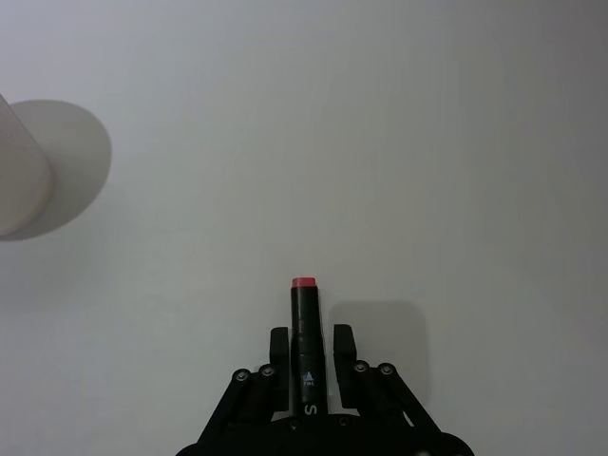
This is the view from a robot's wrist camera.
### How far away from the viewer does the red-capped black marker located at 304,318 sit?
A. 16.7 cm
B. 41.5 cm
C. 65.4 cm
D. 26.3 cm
A

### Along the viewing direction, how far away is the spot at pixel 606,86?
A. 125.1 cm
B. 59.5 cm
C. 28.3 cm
C

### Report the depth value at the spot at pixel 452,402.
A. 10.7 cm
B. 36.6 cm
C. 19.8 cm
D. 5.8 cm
C

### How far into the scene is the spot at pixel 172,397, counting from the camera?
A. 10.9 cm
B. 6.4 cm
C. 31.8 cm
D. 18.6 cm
D

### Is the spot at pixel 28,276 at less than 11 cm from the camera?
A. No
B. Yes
A

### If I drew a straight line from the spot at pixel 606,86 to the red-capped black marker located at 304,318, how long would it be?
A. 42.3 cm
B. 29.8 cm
B

